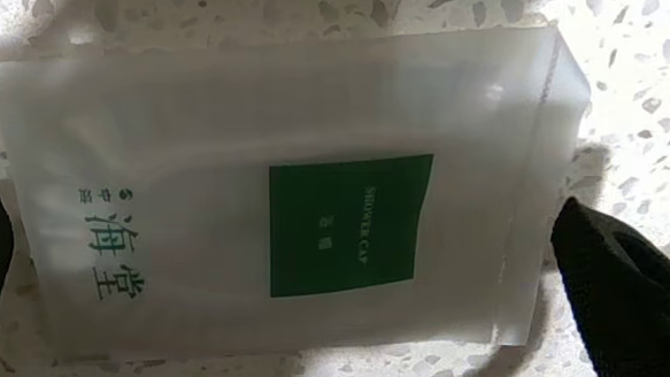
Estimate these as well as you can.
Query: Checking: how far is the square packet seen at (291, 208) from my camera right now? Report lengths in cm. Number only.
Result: 13.2
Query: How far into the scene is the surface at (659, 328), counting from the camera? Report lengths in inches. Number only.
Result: 4.4
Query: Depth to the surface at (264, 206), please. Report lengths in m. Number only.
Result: 0.131
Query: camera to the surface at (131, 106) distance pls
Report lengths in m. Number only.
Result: 0.121
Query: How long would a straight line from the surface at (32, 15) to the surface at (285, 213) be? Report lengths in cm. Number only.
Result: 5.3
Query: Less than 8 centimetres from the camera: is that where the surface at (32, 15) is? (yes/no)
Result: No.
